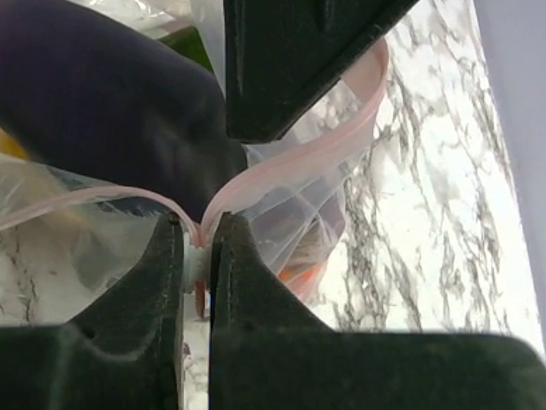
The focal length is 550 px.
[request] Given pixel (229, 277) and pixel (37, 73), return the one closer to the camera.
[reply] For pixel (229, 277) versus pixel (37, 73), closer to the camera is pixel (229, 277).
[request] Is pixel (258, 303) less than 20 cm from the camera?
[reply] yes
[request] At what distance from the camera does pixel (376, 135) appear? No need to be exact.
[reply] Relative to the camera, pixel (376, 135) sits at a depth of 58 cm.
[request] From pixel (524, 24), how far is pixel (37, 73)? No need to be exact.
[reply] Pixel (524, 24) and pixel (37, 73) are 76 cm apart.
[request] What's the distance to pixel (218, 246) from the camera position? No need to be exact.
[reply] Pixel (218, 246) sits 12 cm from the camera.
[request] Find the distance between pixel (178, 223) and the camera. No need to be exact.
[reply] Pixel (178, 223) lies at roughly 13 cm from the camera.
